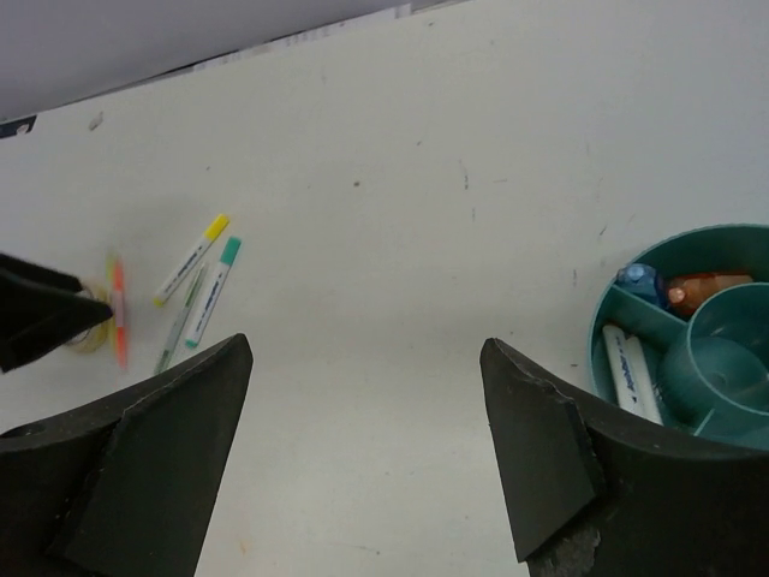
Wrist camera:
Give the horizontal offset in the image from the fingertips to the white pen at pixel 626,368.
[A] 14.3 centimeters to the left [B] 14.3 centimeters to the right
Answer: B
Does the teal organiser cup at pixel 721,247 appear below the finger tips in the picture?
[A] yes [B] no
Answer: B
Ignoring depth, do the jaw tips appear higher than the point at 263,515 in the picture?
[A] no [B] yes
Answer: B
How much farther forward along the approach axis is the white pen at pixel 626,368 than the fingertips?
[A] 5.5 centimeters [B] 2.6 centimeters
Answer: A
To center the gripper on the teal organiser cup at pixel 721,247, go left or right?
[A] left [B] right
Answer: B
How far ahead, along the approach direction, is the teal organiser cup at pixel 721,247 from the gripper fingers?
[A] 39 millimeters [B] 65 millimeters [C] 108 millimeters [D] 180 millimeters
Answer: C
